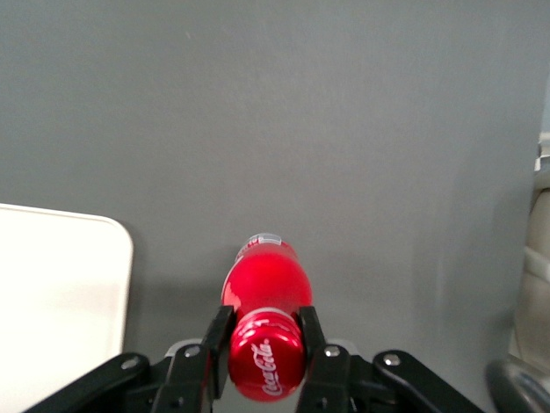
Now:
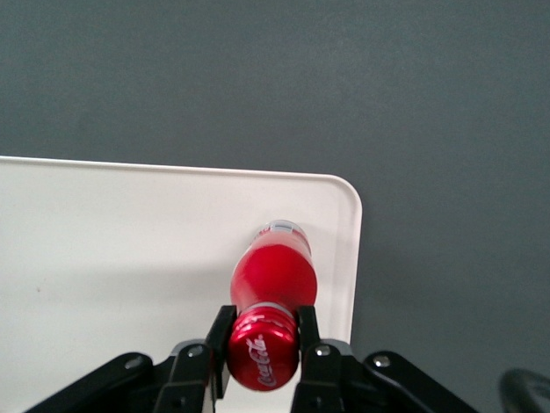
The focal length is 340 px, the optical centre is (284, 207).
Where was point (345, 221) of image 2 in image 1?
[119, 262]
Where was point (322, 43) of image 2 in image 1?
[104, 108]
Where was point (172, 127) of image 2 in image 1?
out of view
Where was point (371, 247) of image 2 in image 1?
[143, 286]
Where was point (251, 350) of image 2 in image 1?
moved
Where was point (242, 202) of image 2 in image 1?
[24, 238]
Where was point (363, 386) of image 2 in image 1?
on the gripper
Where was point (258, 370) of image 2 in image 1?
moved
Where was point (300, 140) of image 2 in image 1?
[81, 188]
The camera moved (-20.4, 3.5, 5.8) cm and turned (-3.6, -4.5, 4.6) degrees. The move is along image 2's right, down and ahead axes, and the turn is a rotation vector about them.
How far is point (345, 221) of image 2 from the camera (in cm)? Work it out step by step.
Same point in image 1: (119, 262)
Lens distortion: small
Corrected for the turn = (119, 262) rotated by (3.6, 4.5, -4.6) degrees = (156, 250)
Disparity in x = 156 - 345 = -189 px
Pixels from centre = 156 - 284 = -128 px
Depth = (focal length * move right - pixels from centre * move ahead) / disparity = (340 * (-20.4) - (-128) * 5.8) / (-189) = (-6936 - (-742.4)) / (-189) = -6193.6 / (-189) = 32.8 cm
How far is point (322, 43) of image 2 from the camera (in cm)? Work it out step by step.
Same point in image 1: (104, 108)
Lens distortion: small
Corrected for the turn = (104, 108) rotated by (3.6, 4.5, -4.6) degrees = (126, 102)
Disparity in x = 126 - 322 = -196 px
Pixels from centre = 126 - 284 = -158 px
Depth = (focal length * move right - pixels from centre * move ahead) / disparity = (340 * (-20.4) - (-158) * 5.8) / (-196) = (-6936 - (-916.4)) / (-196) = -6019.6 / (-196) = 30.7 cm
